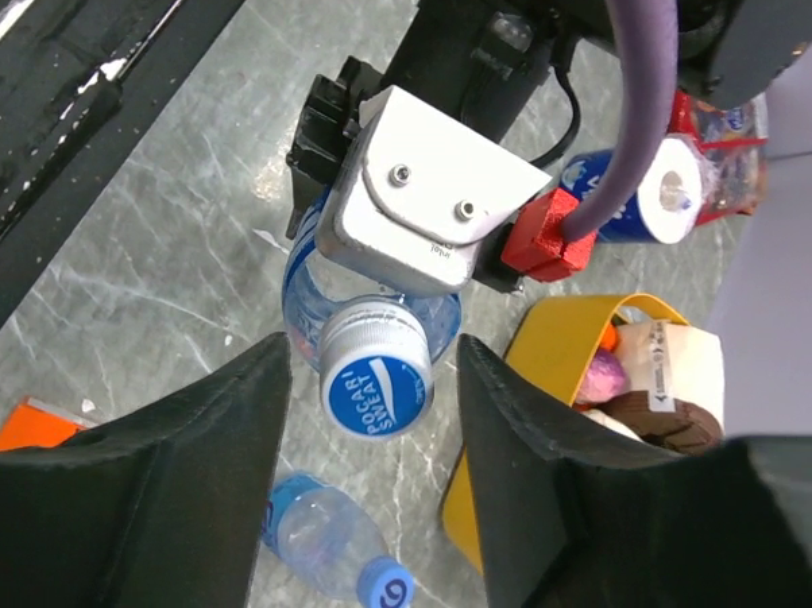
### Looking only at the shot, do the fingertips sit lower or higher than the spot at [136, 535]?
higher

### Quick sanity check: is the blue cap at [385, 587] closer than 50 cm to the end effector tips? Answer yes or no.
yes

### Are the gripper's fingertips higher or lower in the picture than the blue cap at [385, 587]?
higher

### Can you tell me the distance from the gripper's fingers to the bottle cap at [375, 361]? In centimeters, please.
1.7 cm

